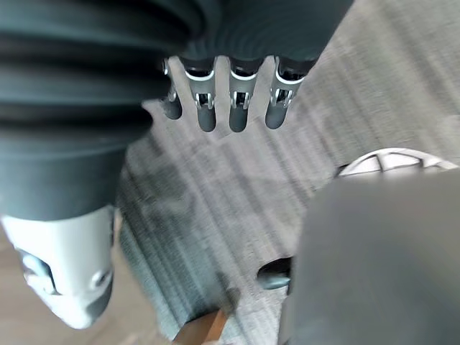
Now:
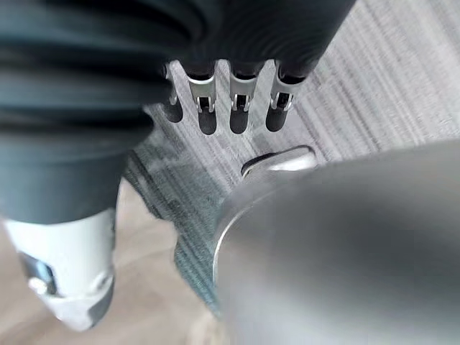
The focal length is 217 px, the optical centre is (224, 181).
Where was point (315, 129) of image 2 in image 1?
[275, 147]
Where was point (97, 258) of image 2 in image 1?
on the gripper
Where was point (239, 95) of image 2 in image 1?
on the gripper
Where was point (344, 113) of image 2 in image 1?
[303, 135]
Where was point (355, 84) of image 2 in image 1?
[315, 109]
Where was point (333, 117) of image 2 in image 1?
[292, 138]
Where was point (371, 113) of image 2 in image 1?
[330, 137]
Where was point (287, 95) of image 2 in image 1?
on the gripper
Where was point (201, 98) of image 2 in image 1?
on the gripper
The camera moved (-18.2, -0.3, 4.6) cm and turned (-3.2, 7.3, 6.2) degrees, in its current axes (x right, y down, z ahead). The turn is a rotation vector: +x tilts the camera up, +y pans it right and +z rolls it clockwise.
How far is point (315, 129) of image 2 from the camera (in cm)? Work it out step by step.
Same point in image 1: (275, 147)
Lens distortion: small
With the camera's turn undone = (275, 147) rotated by (3.2, -7.3, -6.2) degrees = (242, 131)
Shift in x = 242 - 315 = -73 px
Pixels from centre = 242 - 224 = 18 px
Depth = (focal length * move right - pixels from centre * move ahead) / shift = (217 * (-18.2) - 18 * 4.6) / (-73) = (-3949.4 - 82.8) / (-73) = -4032.2 / (-73) = 55.2 cm
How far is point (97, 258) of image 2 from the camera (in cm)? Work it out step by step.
Same point in image 1: it moves with the camera, so can't triangulate
Estimated depth ~ 6.9 cm
